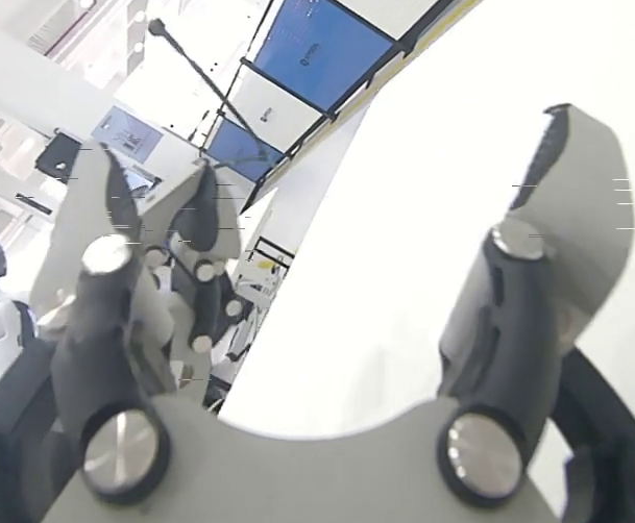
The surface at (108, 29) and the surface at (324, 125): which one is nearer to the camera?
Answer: the surface at (324, 125)
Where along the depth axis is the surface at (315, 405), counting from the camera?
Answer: 42 centimetres
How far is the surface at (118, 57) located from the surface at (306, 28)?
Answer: 448 centimetres
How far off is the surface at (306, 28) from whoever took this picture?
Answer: 316 centimetres
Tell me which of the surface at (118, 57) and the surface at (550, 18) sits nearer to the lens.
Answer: the surface at (550, 18)
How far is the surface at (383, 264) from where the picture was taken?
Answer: 43 centimetres
